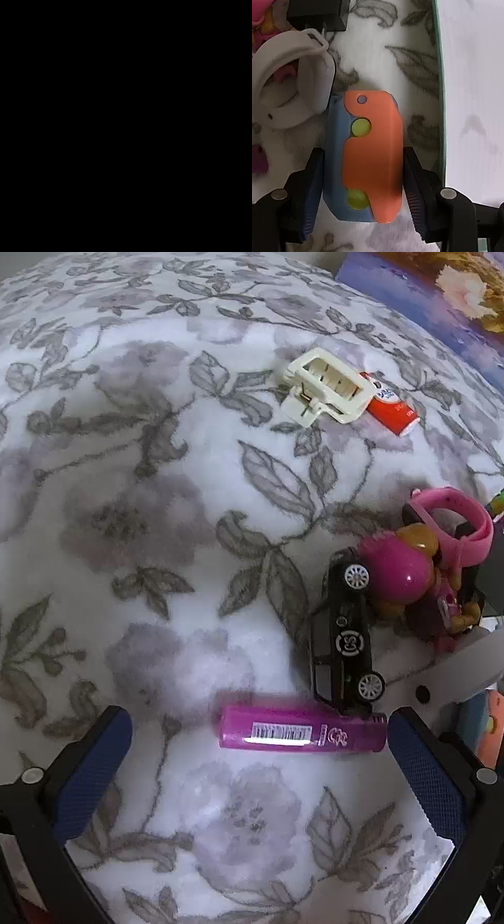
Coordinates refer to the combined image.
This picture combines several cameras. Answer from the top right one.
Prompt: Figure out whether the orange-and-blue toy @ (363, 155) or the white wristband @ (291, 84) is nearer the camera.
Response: orange-and-blue toy

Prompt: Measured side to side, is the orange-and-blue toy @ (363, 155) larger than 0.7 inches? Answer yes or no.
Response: yes

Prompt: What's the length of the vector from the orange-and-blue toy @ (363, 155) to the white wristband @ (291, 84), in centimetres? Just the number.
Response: 7.5

